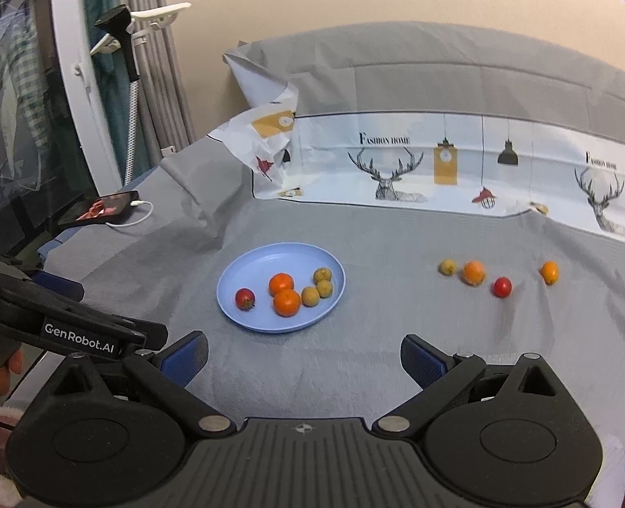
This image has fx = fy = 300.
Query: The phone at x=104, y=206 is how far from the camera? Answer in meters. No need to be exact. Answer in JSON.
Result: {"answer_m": 0.41}
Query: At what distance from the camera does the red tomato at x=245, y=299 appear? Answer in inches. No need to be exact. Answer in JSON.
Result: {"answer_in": 17}
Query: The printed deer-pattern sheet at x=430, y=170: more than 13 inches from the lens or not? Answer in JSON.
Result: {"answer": true}
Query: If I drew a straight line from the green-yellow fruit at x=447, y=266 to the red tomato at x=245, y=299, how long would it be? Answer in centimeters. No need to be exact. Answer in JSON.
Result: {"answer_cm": 31}
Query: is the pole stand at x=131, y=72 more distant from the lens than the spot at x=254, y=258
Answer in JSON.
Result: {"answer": true}
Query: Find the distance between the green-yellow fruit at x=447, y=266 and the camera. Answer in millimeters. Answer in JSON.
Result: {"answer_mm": 450}
